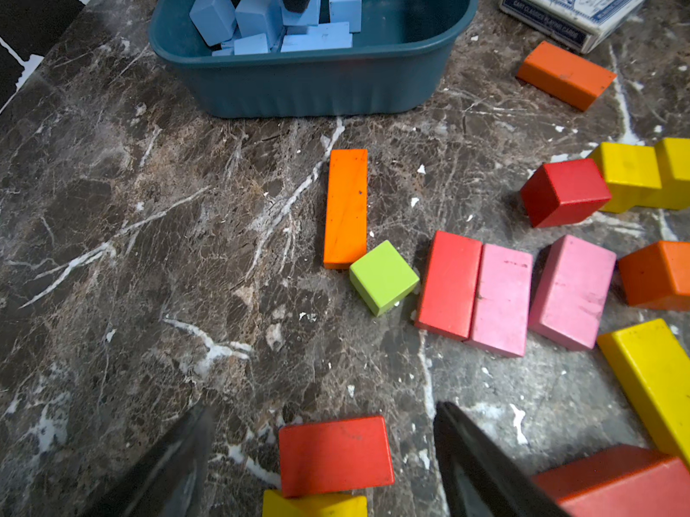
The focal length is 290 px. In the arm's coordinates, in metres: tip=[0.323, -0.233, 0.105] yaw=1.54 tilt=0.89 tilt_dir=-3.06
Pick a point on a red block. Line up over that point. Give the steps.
Red block: at (335, 456)
Where the gripper would land: (339, 402)
Error right in the image ≈ -0.002 m
Error up in the image ≈ -0.024 m
Image right, in the arm's axes = (cos(yaw), sin(yaw)) = (cos(1.54), sin(1.54)) = (0.031, 1.000)
Image up, in the arm's axes = (-sin(yaw), cos(yaw)) = (-1.000, 0.031)
Move = error right · image right + error up · image up = -0.002 · (0.031, 1.000) + (-0.024) · (-1.000, 0.031) = (0.024, -0.003) m
New position = tip + move = (0.323, -0.233) + (0.024, -0.003) = (0.347, -0.236) m
Distance to move = √(0.024² + (-0.003)²) = 0.024 m
Already lined up (within 0.02 m)? 0.024 ≥ 0.02, so no
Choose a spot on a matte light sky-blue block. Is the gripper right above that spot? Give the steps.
Matte light sky-blue block: at (223, 22)
Where the gripper would land: (339, 402)
Error right in the image ≈ -0.095 m
Error up in the image ≈ 0.301 m
Image right, in the arm's axes = (cos(yaw), sin(yaw)) = (cos(1.54), sin(1.54)) = (0.031, 1.000)
Image up, in the arm's axes = (-sin(yaw), cos(yaw)) = (-1.000, 0.031)
Move = error right · image right + error up · image up = -0.095 · (0.031, 1.000) + 0.301 · (-1.000, 0.031) = (-0.304, -0.086) m
New position = tip + move = (0.323, -0.233) + (-0.304, -0.086) = (0.019, -0.319) m
Distance to move = √((-0.304)² + (-0.086)²) = 0.316 m
Lined up (within 0.02 m)? 0.316 ≥ 0.02, so no
